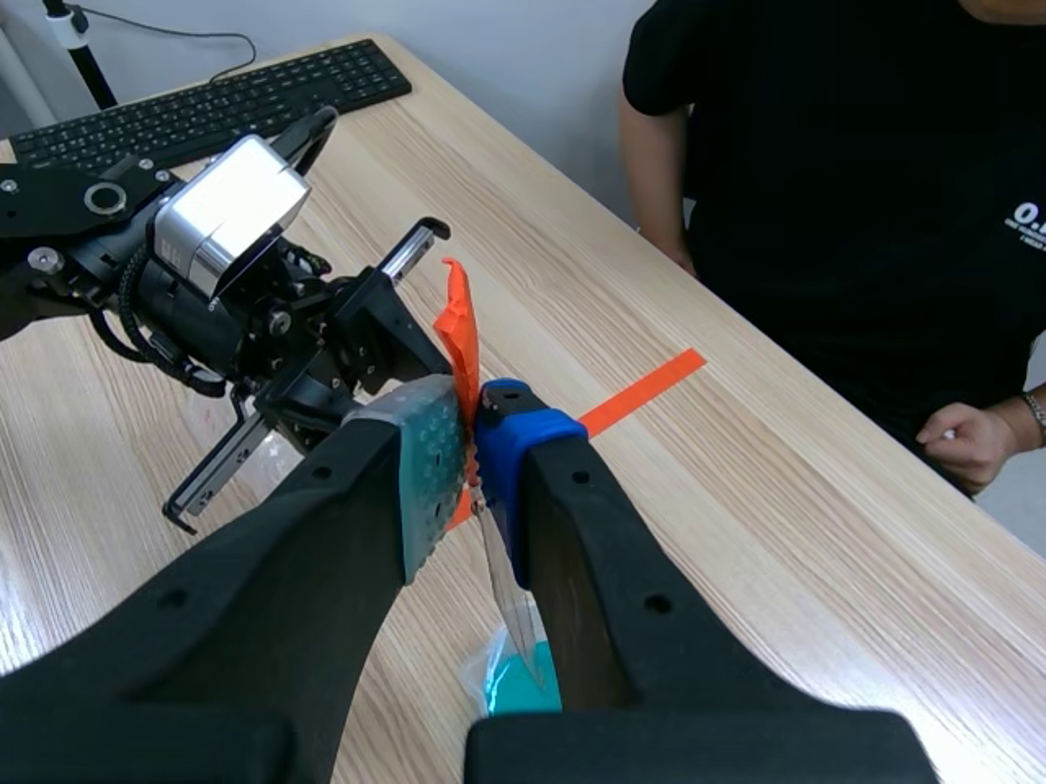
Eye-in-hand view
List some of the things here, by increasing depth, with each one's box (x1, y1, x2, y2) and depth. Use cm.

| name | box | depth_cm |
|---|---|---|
| clear plastic bag | [461, 624, 561, 715] | 36.5 |
| clear plastic bag | [185, 394, 302, 500] | 49.2 |
| black keyboard | [11, 39, 412, 175] | 68.8 |

